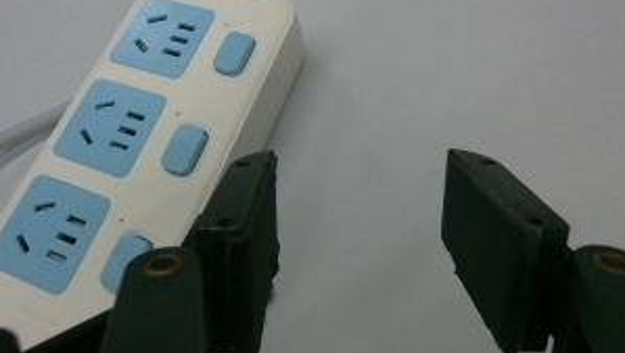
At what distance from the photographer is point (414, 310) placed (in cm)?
15.9

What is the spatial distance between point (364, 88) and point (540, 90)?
7.2 cm

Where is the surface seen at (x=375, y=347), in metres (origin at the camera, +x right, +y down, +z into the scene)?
(0.022, 0.058, 0.157)

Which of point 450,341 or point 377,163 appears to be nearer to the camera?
point 450,341

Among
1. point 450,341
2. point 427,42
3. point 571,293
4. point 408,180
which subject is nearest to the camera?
point 571,293

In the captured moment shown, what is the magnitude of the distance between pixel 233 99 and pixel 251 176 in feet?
0.265

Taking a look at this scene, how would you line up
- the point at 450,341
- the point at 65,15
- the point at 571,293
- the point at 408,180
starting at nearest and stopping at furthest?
the point at 571,293 < the point at 450,341 < the point at 408,180 < the point at 65,15

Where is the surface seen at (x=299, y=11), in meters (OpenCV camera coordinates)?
(-0.006, -0.079, 0.213)

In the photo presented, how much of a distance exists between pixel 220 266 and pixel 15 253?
0.120 meters

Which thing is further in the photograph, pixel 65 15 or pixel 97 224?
pixel 65 15

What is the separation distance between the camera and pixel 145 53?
0.179 metres

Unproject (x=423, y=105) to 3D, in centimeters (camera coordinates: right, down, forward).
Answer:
(4.6, -3.0, 18.6)

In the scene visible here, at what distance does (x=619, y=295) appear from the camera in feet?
0.200

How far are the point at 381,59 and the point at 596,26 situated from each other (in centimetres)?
9.4

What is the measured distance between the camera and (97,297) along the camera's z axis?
14.7 centimetres

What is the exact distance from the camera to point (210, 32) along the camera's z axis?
0.178 m

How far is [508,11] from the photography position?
19.7 cm

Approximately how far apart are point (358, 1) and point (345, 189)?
94 millimetres

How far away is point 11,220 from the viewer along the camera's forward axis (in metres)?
0.161

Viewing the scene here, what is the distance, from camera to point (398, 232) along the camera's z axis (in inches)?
6.68

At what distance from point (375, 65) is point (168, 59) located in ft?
0.282

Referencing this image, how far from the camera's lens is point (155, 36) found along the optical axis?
0.181m

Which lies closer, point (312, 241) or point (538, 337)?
point (538, 337)
